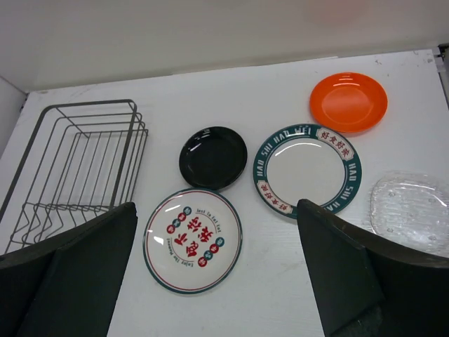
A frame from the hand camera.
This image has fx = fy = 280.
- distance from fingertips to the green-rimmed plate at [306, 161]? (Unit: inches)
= 17.2
